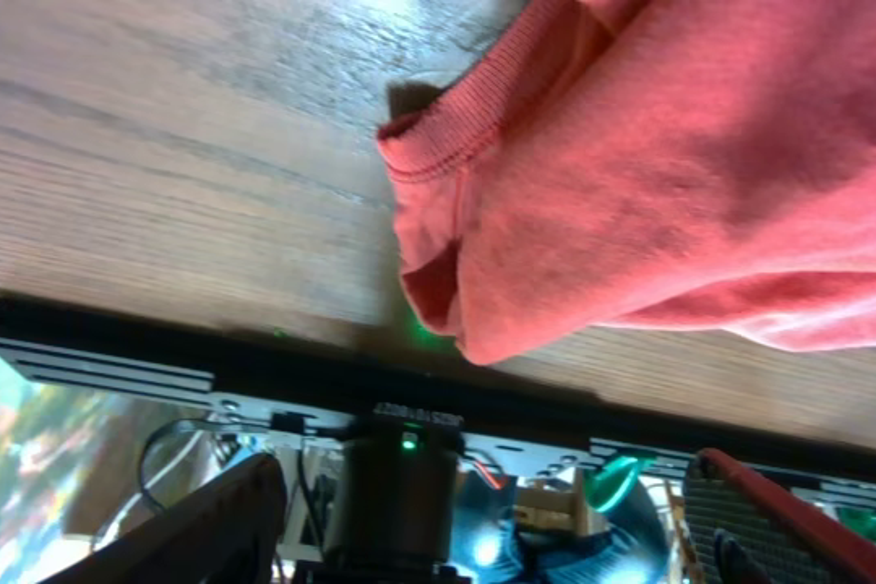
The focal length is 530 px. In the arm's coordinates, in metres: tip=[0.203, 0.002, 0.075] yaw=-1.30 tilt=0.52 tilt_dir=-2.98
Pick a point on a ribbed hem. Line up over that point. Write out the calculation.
Ribbed hem: pixel (433, 138)
Where the gripper would land: (496, 251)
Error right in the picture: about -0.019 m
Error up in the picture: about 0.007 m
Picture right, in the arm's axes = (cos(yaw), sin(yaw)) = (cos(-1.30), sin(-1.30)) = (0.267, -0.964)
Picture up, in the arm's axes = (-sin(yaw), cos(yaw)) = (0.964, 0.267)
Move = error right * picture right + error up * picture up = -0.019 * (0.267, -0.964) + 0.007 * (0.964, 0.267) = (0.002, 0.020) m
New position = tip + move = (0.203, 0.002) + (0.002, 0.020) = (0.205, 0.022) m
Distance to move = sqrt(0.002^2 + 0.020^2) = 0.02010 m
Lined up to begin with (within 0.02 m)? 0.02010 >= 0.02, so no
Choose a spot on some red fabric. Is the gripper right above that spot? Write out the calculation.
Red fabric: pixel (699, 164)
Where the gripper would land: (496, 251)
Error right in the picture: about 0.037 m
Error up in the picture: about 0.031 m
Picture right, in the arm's axes = (cos(yaw), sin(yaw)) = (cos(-1.30), sin(-1.30)) = (0.267, -0.964)
Picture up, in the arm's axes = (-sin(yaw), cos(yaw)) = (0.964, 0.267)
Move = error right * picture right + error up * picture up = 0.037 * (0.267, -0.964) + 0.031 * (0.964, 0.267) = (0.040, -0.027) m
New position = tip + move = (0.203, 0.002) + (0.040, -0.027) = (0.243, -0.025) m
Distance to move = sqrt(0.040^2 + (-0.027)^2) = 0.048 m
Lined up (within 0.02 m)? 0.048 >= 0.02, so no
